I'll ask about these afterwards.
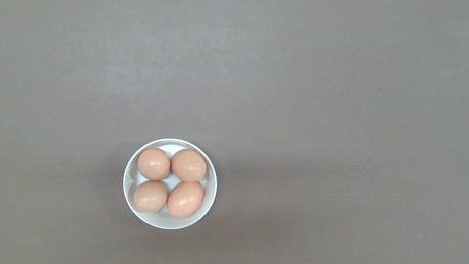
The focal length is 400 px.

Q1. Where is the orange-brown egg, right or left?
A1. left

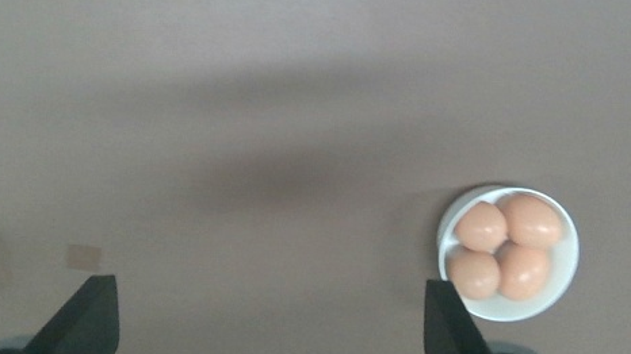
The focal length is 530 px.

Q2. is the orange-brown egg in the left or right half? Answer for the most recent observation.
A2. right

